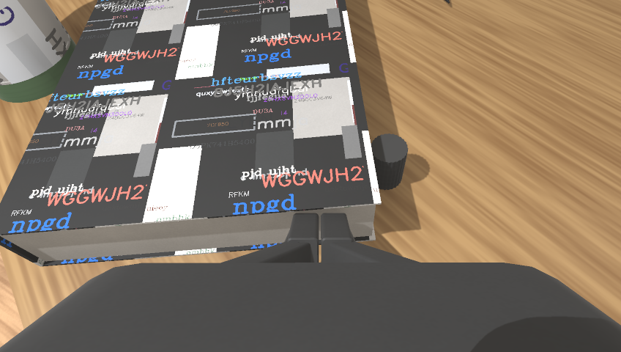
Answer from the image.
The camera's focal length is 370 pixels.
What two moves in the plane at right angles to the fingers would put the TCP in line with the book located at (195, 133), in cm? left 5.7 cm and up 3.9 cm
How far would my fingertips travel in a straight line to get to the cap located at (389, 160), in cm? about 4.7 cm
Which way should I jog the tool to line it up with the spot at (46, 71), left or right? left
